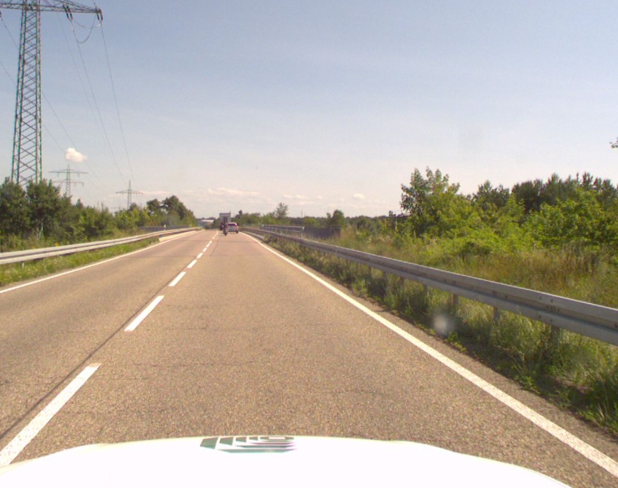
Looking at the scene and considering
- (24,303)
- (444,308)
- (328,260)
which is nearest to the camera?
(444,308)

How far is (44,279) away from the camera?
15.7 meters

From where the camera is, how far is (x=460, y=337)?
7.38 metres

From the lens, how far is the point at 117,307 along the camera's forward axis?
10466 millimetres

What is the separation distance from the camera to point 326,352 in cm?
687

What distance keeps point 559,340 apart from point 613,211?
13.7 m

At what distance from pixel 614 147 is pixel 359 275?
750cm

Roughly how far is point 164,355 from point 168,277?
390 inches

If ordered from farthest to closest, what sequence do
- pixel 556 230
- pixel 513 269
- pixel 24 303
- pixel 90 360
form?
pixel 556 230 → pixel 513 269 → pixel 24 303 → pixel 90 360

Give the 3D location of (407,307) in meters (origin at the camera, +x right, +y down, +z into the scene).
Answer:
(1.51, 1.01, 9.68)

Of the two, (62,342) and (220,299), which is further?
(220,299)

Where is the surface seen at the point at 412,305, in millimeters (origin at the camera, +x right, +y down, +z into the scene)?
(1617, 990, 9807)

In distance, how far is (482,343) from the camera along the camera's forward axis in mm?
7100

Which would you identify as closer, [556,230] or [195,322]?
[195,322]

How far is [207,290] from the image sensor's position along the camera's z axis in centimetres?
1323

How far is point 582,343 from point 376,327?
2999 mm

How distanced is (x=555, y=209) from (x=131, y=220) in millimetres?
62545

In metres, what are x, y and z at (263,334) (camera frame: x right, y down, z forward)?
(-0.68, 1.23, 7.95)

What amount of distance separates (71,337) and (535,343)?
5695 millimetres

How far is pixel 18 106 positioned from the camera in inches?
2336

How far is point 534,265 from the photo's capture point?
1388 cm

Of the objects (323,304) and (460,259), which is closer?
(323,304)

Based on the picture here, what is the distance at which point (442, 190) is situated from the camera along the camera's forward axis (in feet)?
101
